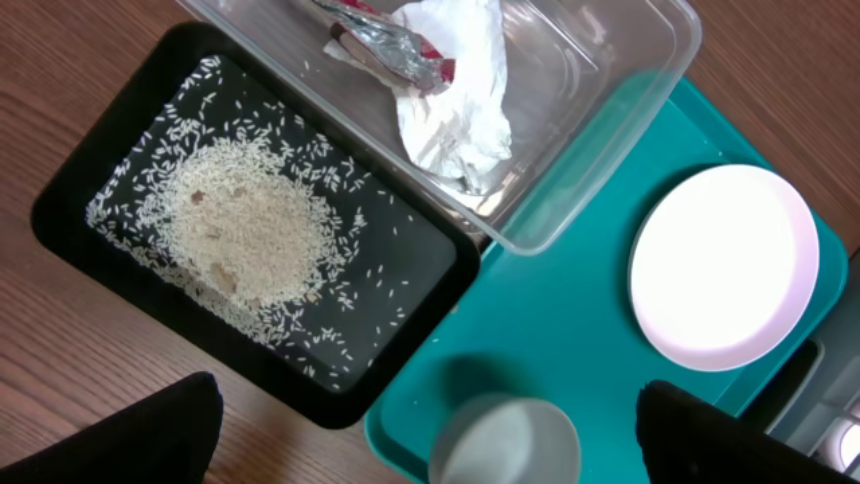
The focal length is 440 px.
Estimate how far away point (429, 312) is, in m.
0.370
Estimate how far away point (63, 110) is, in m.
0.315
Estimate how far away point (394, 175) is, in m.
0.350
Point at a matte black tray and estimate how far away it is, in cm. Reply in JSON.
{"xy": [398, 250], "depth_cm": 36.1}
